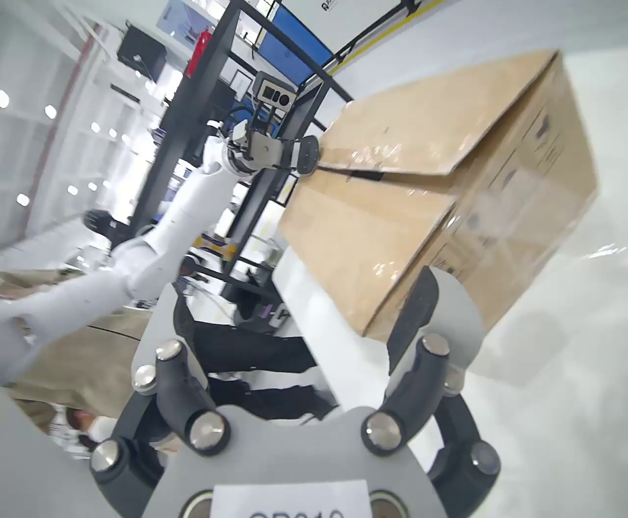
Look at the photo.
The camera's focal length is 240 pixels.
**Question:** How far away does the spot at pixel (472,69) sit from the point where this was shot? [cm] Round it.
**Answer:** 18

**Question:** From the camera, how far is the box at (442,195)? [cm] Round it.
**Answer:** 17

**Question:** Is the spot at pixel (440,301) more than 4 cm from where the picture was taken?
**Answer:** Yes.

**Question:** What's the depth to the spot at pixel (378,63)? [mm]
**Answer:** 2266

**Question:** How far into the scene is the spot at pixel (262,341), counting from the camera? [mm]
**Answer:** 1076

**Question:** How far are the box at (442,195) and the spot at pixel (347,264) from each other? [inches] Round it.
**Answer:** 4

